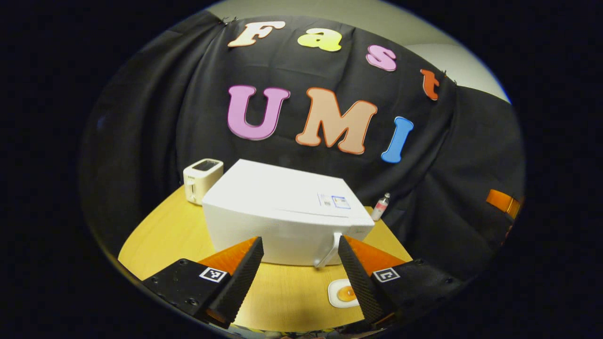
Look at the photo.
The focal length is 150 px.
The distance between the lens and pixel <297, 105> is 0.63 m.
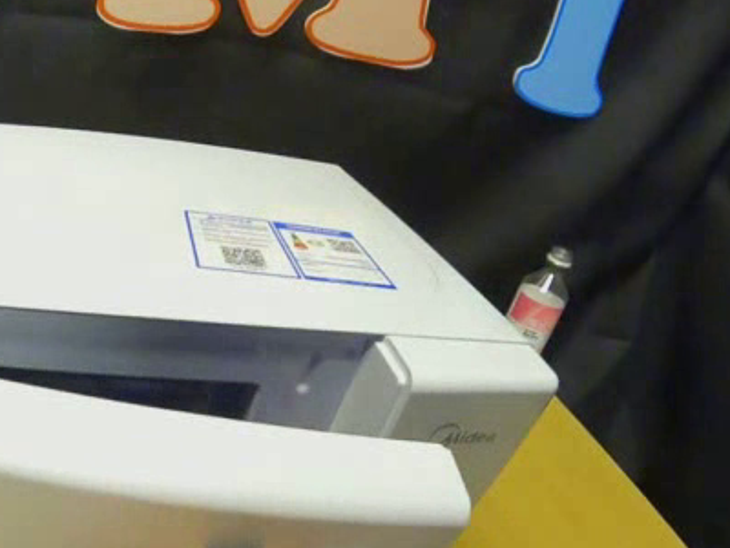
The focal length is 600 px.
The distance between the lens and pixel <645, 218> is 0.83 m.
